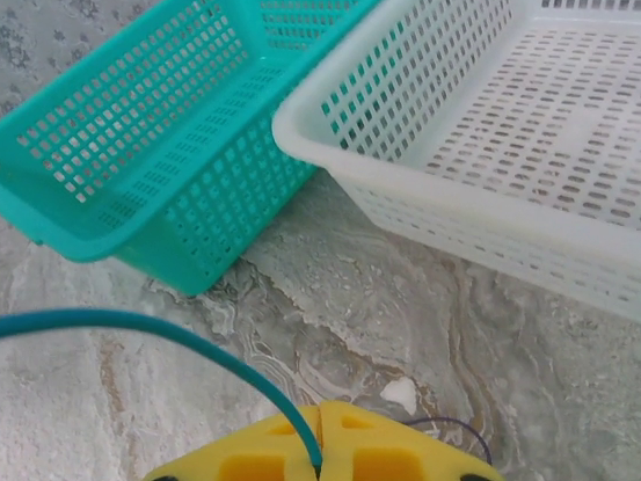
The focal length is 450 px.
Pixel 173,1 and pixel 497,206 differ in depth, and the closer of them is pixel 497,206.
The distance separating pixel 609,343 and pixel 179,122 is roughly 43.3 cm.
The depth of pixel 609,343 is 23.9 cm.
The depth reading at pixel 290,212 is 36.7 cm.
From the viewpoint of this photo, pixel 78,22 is 60.1 cm away.
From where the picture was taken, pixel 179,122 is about 48.7 cm away.
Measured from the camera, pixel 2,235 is 46.4 cm away.
